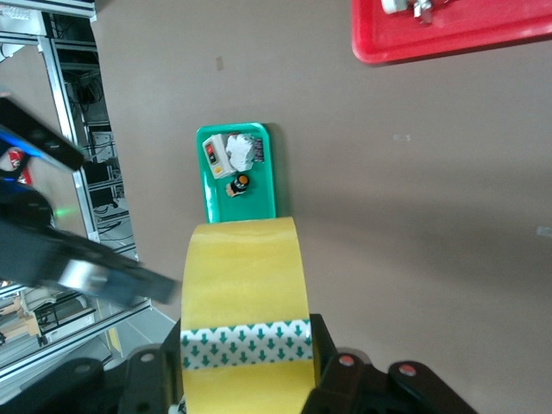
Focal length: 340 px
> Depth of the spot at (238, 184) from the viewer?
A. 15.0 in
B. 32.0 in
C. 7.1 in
B.
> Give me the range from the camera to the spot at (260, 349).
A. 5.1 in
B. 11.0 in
A.
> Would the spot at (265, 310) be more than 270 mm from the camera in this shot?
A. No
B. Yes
A.
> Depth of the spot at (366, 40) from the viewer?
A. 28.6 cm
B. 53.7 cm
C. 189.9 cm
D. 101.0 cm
B.
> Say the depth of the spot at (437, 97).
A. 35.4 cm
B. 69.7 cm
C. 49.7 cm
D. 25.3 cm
C.
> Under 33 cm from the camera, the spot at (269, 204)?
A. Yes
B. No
B.
